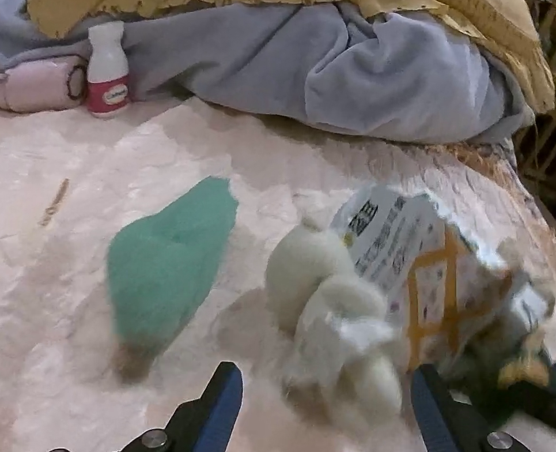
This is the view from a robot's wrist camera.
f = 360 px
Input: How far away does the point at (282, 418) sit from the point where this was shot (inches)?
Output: Roughly 6.3 in.
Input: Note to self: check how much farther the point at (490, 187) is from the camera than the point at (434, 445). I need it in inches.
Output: Roughly 9.7 in.
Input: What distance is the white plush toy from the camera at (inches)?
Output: Roughly 5.8 in.
